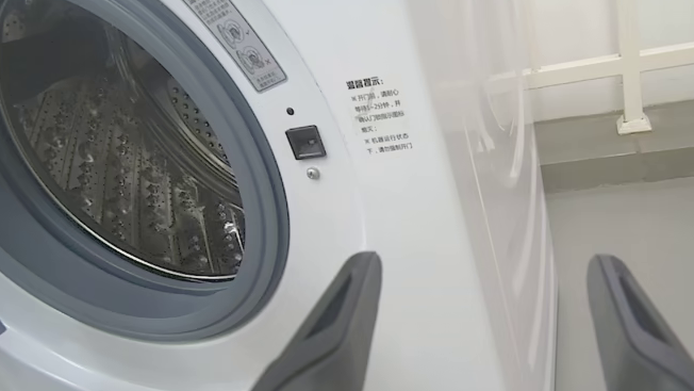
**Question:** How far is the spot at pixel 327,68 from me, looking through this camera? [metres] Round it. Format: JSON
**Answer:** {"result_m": 0.29}

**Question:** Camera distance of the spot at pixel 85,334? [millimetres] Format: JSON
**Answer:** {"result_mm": 548}

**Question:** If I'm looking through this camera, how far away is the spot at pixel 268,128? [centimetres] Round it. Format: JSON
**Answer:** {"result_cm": 35}

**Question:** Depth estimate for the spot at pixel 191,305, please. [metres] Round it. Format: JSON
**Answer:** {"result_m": 0.49}

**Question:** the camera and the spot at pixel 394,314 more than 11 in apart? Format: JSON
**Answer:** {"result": true}

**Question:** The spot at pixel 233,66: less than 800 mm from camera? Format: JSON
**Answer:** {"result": true}

